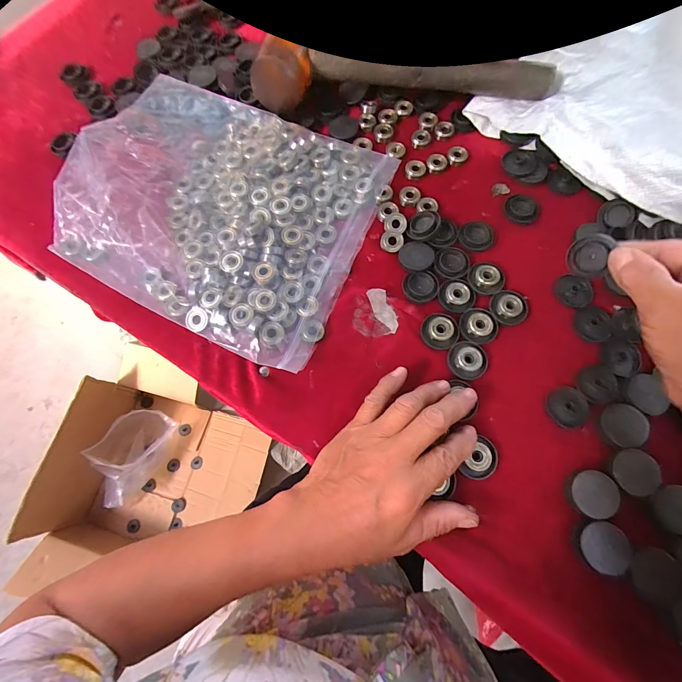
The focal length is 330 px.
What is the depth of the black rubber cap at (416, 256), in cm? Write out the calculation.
Edges: (397, 256), (435, 256)
Actual span ≈ 3.6 cm
Span in the image = 435 - 397 = 38 px
Distance from the camera = focal length * actual span / span in the image = 330 * 3.6 / 38 = 31.3 cm
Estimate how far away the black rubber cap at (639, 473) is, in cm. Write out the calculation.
Edges: (612, 473), (661, 473)
Actual span ≈ 3.7 cm
Span in the image = 661 - 612 = 49 px
Distance from the camera = focal length * actual span / span in the image = 330 * 3.7 / 49 = 24.9 cm
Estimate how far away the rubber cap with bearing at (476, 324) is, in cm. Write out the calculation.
Edges: (458, 326), (498, 326)
Actual span ≈ 3.5 cm
Span in the image = 498 - 458 = 40 px
Distance from the camera = focal length * actual span / span in the image = 330 * 3.5 / 40 = 28.9 cm
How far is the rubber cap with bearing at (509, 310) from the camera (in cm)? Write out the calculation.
Edges: (490, 308), (528, 308)
Actual span ≈ 3.5 cm
Span in the image = 528 - 490 = 38 px
Distance from the camera = focal length * actual span / span in the image = 330 * 3.5 / 38 = 30.4 cm
